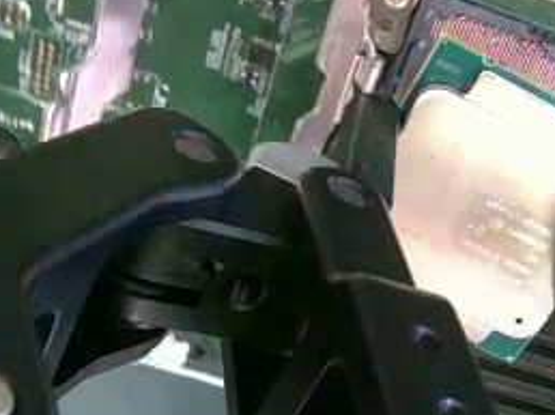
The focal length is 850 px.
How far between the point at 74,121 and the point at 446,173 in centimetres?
6.0

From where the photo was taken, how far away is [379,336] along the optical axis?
81mm

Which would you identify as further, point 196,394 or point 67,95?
point 196,394

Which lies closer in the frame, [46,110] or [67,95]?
[67,95]

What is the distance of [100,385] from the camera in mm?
225

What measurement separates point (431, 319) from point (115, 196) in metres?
0.036

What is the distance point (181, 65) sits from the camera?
19.4 centimetres

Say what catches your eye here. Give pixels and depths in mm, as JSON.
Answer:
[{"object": "cpu cover", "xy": [117, 24], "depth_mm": 136}]

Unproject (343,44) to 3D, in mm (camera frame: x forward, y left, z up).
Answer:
(174, -14, 33)

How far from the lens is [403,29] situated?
0.573 feet

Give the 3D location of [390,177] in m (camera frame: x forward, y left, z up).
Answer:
(0.125, -0.017, 0.004)

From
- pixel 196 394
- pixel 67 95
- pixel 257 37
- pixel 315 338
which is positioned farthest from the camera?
pixel 196 394

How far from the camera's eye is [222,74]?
19.4cm

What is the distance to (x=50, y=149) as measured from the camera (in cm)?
9.8

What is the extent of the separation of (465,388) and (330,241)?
0.091ft

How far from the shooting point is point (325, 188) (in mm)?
111

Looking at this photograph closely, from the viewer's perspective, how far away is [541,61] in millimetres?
174

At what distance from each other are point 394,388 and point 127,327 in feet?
0.146
